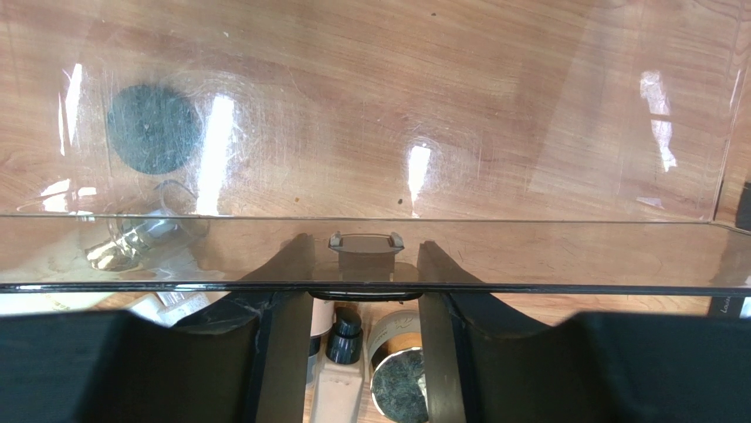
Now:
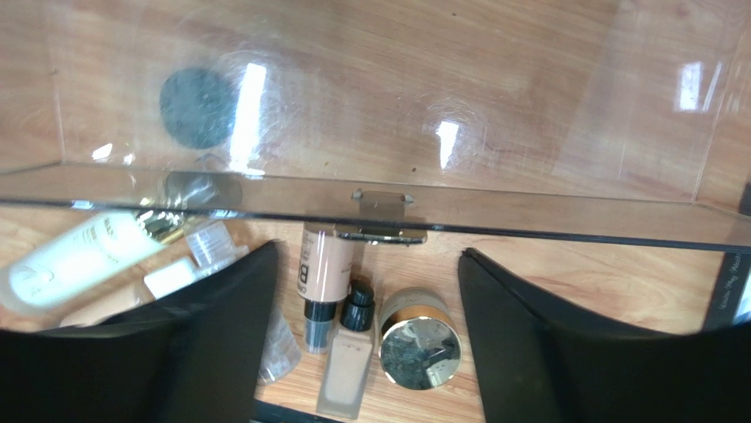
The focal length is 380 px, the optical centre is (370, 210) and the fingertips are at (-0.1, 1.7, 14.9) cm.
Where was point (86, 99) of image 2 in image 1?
[22, 123]
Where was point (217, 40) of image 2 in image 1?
[172, 51]
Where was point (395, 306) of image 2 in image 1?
[384, 334]
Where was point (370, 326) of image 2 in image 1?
[359, 357]
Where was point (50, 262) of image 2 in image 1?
out of view
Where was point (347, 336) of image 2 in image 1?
[333, 370]
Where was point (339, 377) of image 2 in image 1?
[327, 415]
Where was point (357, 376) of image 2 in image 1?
[347, 412]
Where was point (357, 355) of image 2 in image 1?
[346, 390]
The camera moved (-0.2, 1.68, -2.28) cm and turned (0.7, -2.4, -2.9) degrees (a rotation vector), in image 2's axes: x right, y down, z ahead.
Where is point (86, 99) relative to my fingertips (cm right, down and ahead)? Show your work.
Same point in image 1: (22, 123)
Lens distortion: small
Corrected for the turn = (22, 123) rotated by (-0.7, 2.4, 2.9) degrees = (56, 114)
Shift in x = 56 − 86 = -30 px
Pixels from centre = 56 − 370 = -314 px
Depth = (focal length × move right − pixels from centre × move ahead) ÷ shift = (380 × (-0.2) − (-314) × (-2.28)) ÷ (-30) = (-76 − 715.92) ÷ (-30) = -791.92 ÷ (-30) = 26.4 cm
Right of the camera ≈ -20.0 cm
Down from the camera ≈ -7.8 cm
From the fingertips = (right, down, depth) − fingertips = (-20.0, -7.8, 26.4) − (-0.1, 1.7, 14.9) = (-19.9, -9.5, 11.5) cm
Between the fingers? no
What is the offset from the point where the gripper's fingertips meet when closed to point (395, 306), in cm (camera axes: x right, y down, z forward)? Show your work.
Same point in image 1: (384, 334)
Lens distortion: small
Corrected for the turn = (384, 334) rotated by (-0.7, 2.4, 2.9) degrees = (394, 340)
Shift in y = 340 − 306 = 34 px
Pixels from centre = 340 − 210 = 130 px
Depth = (focal length × move down − pixels from centre × move ahead) ÷ shift = (380 × 1.68 − 130 × (-2.28)) ÷ 34 = (638.4 − (-296.4)) ÷ 34 = 934.8 ÷ 34 = 27.5 cm
Right of the camera = (x − centre x) × depth ÷ focal length = (395 − 370) × 27.5 ÷ 380 = 1.8 cm
Down from the camera = (y − centre y) × depth ÷ focal length = (306 − 210) × 27.5 ÷ 380 = 6.9 cm
From the fingertips = (right, down, depth) − fingertips = (1.8, 6.9, 27.5) − (-0.1, 1.7, 14.9) = (1.9, 5.2, 12.6) cm
Between the fingers? no
